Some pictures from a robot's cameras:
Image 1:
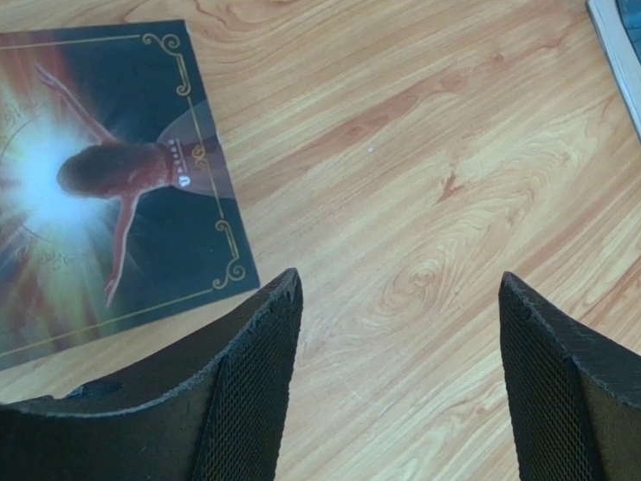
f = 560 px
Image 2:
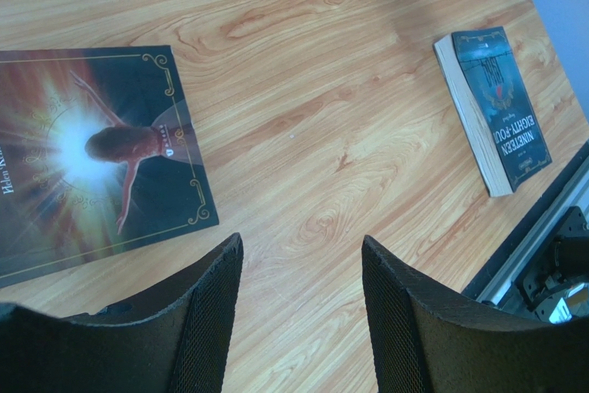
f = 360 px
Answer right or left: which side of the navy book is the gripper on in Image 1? right
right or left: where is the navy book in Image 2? left
